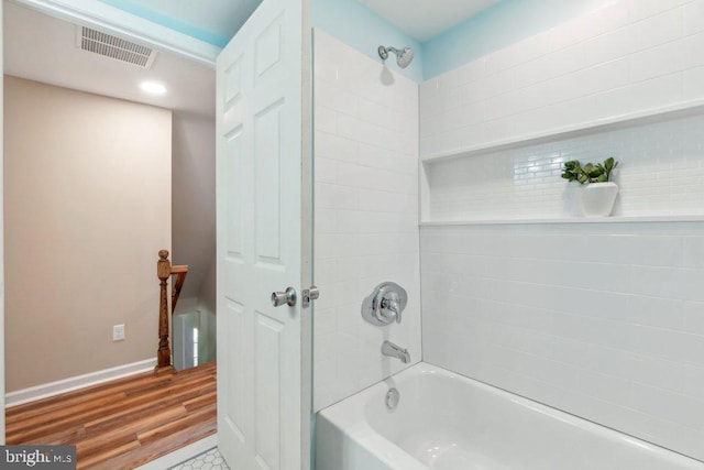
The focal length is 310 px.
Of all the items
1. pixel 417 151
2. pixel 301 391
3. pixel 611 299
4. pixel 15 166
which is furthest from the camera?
pixel 15 166

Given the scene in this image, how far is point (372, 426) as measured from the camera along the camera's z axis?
4.81 ft

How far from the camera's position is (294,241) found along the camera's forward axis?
1.09 metres

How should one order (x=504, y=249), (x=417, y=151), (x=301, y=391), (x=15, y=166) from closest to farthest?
(x=301, y=391)
(x=504, y=249)
(x=417, y=151)
(x=15, y=166)

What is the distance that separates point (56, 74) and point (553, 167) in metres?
3.23

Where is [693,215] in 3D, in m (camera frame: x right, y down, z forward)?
(1.21, -0.07, 1.11)

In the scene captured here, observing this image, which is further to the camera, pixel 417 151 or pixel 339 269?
pixel 417 151

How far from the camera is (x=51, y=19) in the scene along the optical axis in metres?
1.63

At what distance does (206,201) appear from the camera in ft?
11.9

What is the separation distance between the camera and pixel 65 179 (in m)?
2.45

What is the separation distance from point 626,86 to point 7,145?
3722mm

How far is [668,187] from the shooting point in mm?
1216

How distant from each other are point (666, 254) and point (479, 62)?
123 centimetres

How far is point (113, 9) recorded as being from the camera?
4.44ft

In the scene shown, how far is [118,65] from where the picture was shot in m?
2.10

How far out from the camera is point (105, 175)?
103 inches

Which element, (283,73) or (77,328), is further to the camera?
(77,328)

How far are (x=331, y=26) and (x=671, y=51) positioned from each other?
1407mm

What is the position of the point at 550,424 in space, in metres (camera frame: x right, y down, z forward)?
(0.88, 0.84, 1.39)

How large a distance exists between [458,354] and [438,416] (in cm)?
34

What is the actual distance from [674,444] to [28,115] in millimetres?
4102

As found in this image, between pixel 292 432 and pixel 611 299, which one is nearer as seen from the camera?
pixel 292 432

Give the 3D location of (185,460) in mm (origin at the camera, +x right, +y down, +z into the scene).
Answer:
(-876, 1186, 1646)
